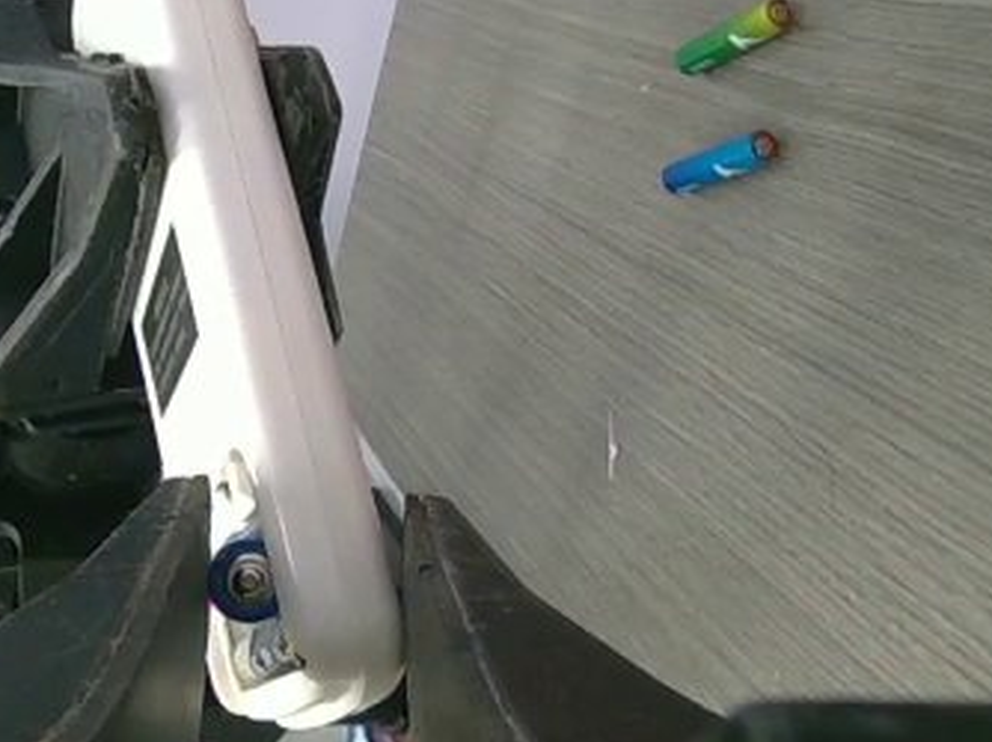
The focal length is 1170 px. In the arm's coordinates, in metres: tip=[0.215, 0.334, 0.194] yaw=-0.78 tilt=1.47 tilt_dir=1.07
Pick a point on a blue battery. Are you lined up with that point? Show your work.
Blue battery: pixel (729, 161)
Going straight down, the gripper lands at: (306, 510)
Gap right in the picture ≈ -0.096 m, after correcting for the viewing angle (in raw pixels, the point is right of the landing spot)
Gap up in the picture ≈ 0.147 m
Picture right, in the arm's axes = (cos(yaw), sin(yaw)) = (cos(-0.78), sin(-0.78)) = (0.711, -0.703)
Picture up, in the arm's axes = (-sin(yaw), cos(yaw)) = (0.703, 0.711)
Move = gap right · picture right + gap up · picture up = -0.096 · (0.711, -0.703) + 0.147 · (0.703, 0.711) = (0.035, 0.172) m
New position = tip + move = (0.215, 0.334) + (0.035, 0.172) = (0.250, 0.506) m
Distance to move = √(0.035² + 0.172²) = 0.176 m
Lined up (within 0.02 m)? 0.176 ≥ 0.02, so no
